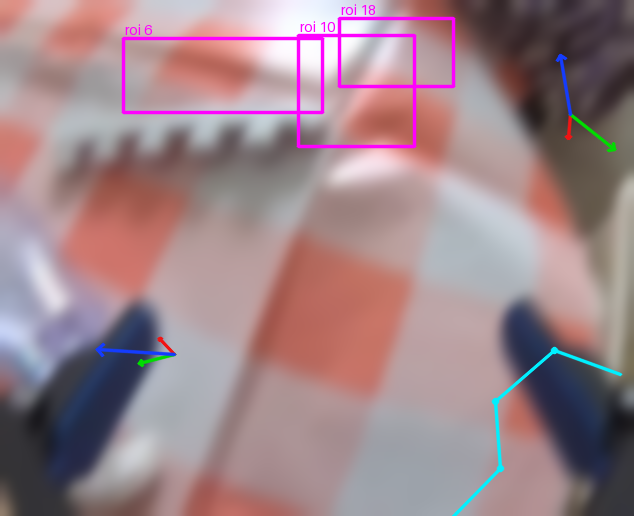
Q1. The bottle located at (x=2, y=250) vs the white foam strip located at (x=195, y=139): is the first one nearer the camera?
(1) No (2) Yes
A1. 2

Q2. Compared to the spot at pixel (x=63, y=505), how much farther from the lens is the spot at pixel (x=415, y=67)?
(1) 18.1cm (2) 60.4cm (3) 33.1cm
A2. 1

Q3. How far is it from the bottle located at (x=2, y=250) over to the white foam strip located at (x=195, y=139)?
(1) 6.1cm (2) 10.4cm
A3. 2

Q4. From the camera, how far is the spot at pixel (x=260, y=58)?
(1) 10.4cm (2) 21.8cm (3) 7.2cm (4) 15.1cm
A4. 2

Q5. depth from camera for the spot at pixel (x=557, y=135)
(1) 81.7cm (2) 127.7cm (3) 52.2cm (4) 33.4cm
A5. 3

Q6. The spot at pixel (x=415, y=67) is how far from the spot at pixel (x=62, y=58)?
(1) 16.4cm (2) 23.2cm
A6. 2

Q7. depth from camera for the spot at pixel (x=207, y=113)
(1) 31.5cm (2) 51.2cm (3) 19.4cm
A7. 3

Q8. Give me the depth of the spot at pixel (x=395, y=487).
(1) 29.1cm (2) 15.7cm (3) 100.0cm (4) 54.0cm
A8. 2

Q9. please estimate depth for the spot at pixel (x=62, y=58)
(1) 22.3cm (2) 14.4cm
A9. 1

